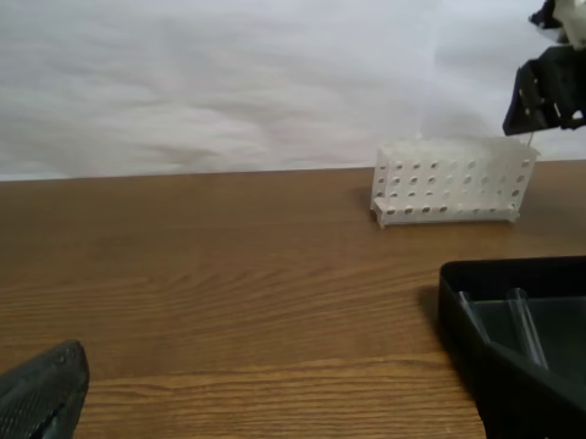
Q: Give me the difference in range between the point at 348,196 and the rack near 451,183, the first being farther. Measure in centimeters.
A: 8.3 centimeters.
Q: is the point at 176,364 nearer to camera compared to the tray near 506,365
A: No.
Q: What's the distance from my viewpoint to the point at 471,156 (centimeters)?
A: 46.9 centimeters.
Q: what's the real distance the tray near 506,365 to the rack near 451,183
Measure in centimeters.
A: 42.6 centimeters.
Q: I wonder if the point at 460,107 is further away from the camera than the point at 227,210.
A: Yes.
Q: Depth of the point at 122,190 from the viewer (centimeters)?
A: 56.8 centimeters.
Q: Length of the straight line joining the point at 348,196 and the point at 471,156 (centimeters)?
A: 16.6 centimeters.
